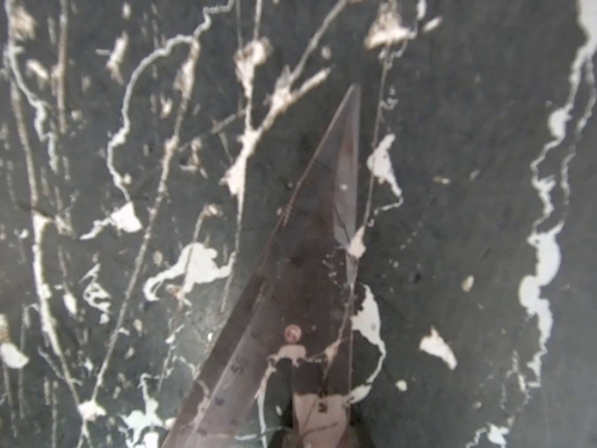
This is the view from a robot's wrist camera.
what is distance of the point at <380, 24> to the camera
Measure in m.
0.070 meters
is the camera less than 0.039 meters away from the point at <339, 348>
No
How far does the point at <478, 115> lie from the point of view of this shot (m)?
0.072 meters
